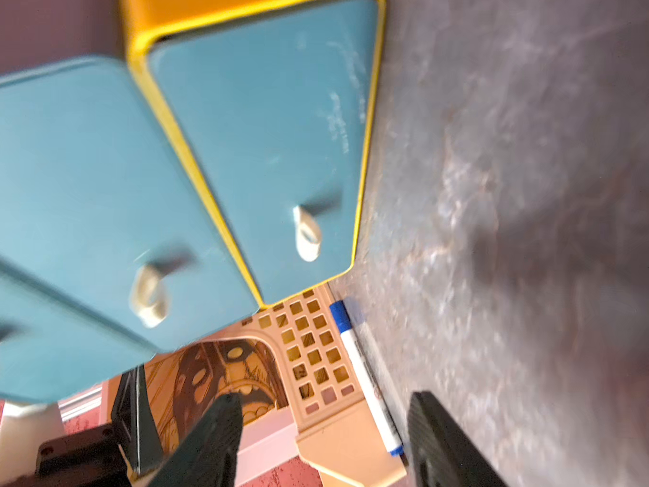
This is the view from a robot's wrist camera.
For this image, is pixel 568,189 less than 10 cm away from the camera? Yes
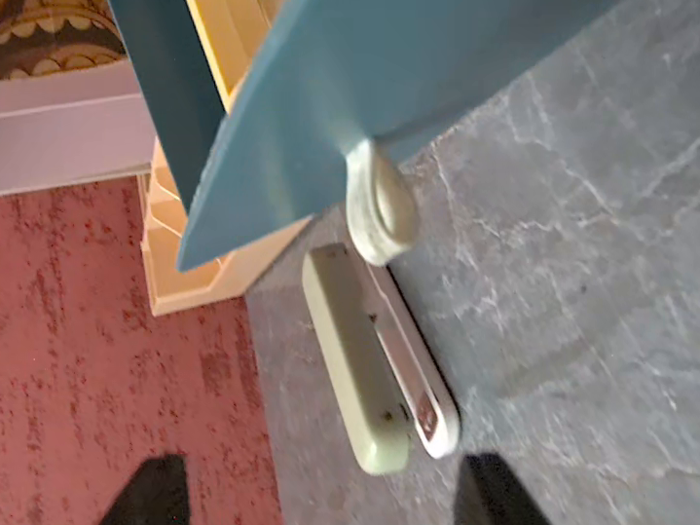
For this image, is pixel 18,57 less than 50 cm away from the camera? Yes
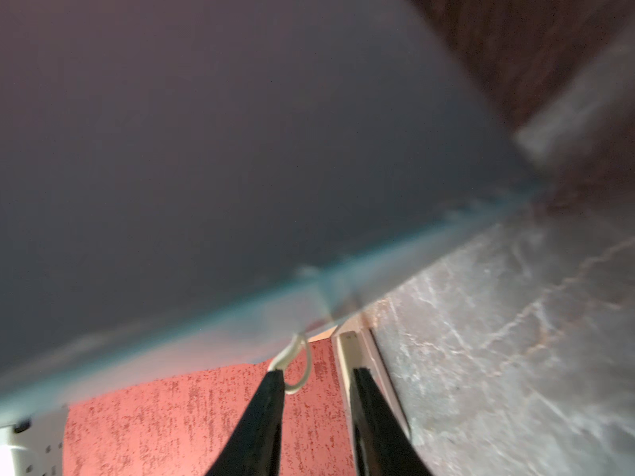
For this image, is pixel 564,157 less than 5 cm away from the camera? No
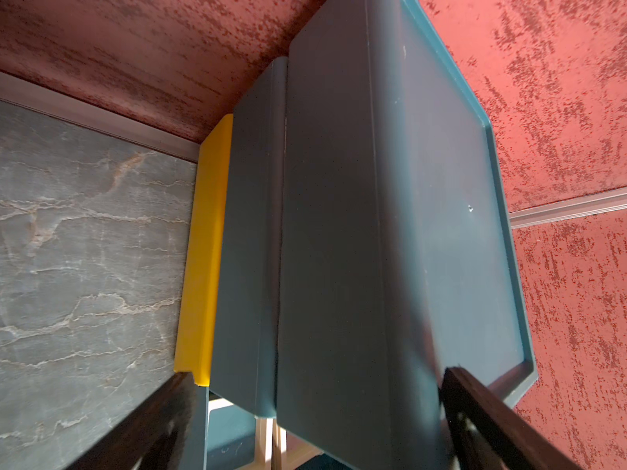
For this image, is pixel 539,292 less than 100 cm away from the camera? Yes
